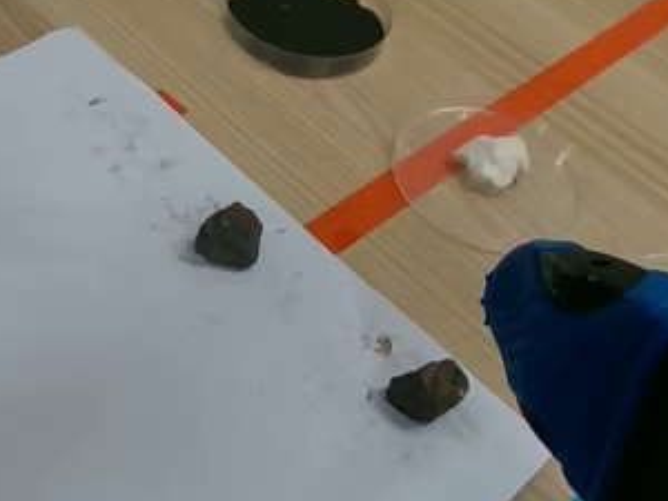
Give me the range from the camera to pixel (x=32, y=72). I need it in m.
=> Roughly 0.406 m.
Give me the range from the camera to pixel (x=337, y=114). I need it in m.
=> Roughly 0.430 m.
Give me the range from the camera to pixel (x=430, y=203). I need it in m.
=> Roughly 0.405 m.
